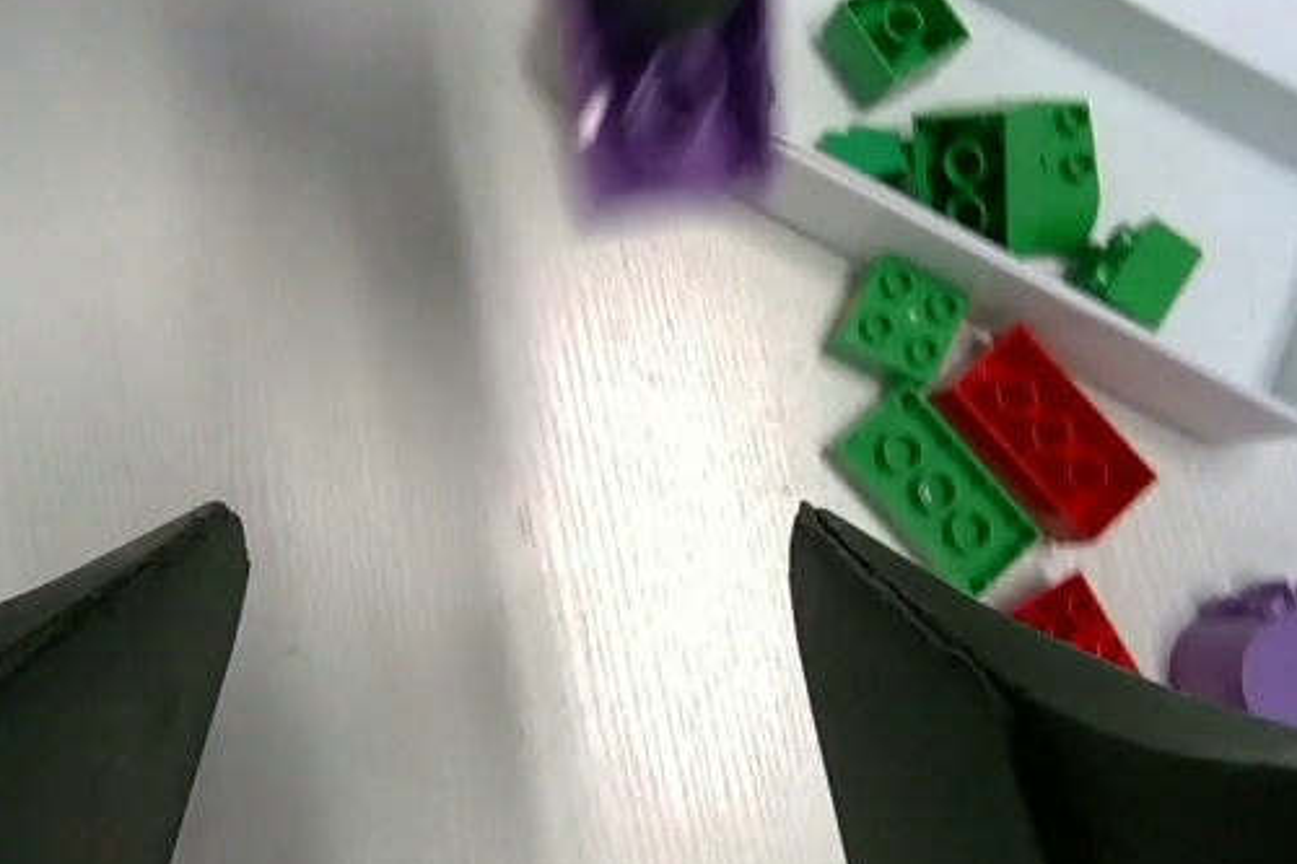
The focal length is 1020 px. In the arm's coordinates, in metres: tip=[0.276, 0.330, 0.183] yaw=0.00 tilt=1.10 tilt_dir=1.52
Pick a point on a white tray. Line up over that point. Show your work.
White tray: at (1269, 175)
Spot straight below the gripper: (483, 584)
Offset right in the picture ≈ 0.267 m
Offset up in the picture ≈ 0.140 m
Picture right, in the arm's axes = (cos(yaw), sin(yaw)) = (cos(0.00), sin(0.00)) = (1.000, 0.000)
Picture up, in the arm's axes = (-sin(yaw), cos(yaw)) = (0.000, 1.000)
Move = offset right * picture right + offset up * picture up = 0.267 * (1.000, 0.000) + 0.140 * (0.000, 1.000) = (0.267, 0.140) m
New position = tip + move = (0.276, 0.330) + (0.267, 0.140) = (0.543, 0.470) m
Length of the move = sqrt(0.267^2 + 0.140^2) = 0.301 m
Lined up before moving (within 0.02 m)? 0.301 >= 0.02, so no
